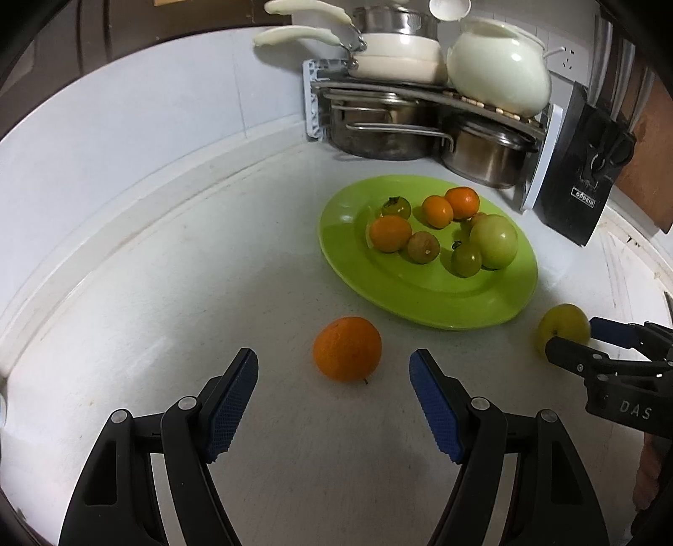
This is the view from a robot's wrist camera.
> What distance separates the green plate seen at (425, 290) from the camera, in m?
Approximately 0.193 meters.
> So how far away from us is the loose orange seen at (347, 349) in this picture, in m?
Maybe 0.136 meters.
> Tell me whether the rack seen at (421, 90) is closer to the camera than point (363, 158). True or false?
True.
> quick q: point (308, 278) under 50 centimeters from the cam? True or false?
True.
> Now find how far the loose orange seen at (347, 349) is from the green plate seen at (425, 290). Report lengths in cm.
Somewhere around 9.1 centimeters.
